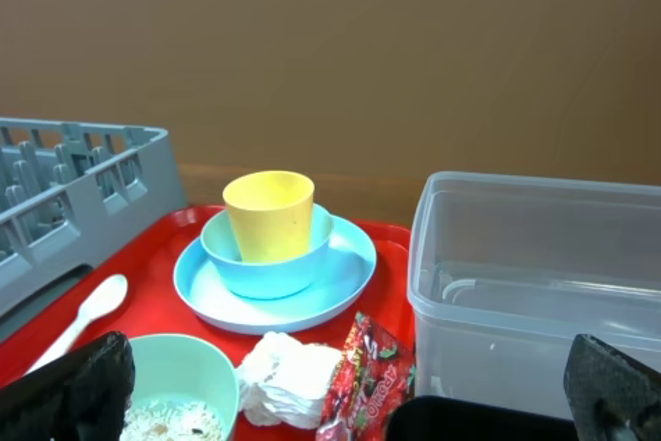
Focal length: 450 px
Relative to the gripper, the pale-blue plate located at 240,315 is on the left.
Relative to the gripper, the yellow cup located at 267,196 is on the left.
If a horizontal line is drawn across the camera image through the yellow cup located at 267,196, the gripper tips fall below it.
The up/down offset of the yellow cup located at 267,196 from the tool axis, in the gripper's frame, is 10.0 cm down.
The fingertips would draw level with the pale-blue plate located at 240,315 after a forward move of 22.3 cm.
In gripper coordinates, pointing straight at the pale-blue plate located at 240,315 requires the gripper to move down.
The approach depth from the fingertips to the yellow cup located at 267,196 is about 28.7 cm.
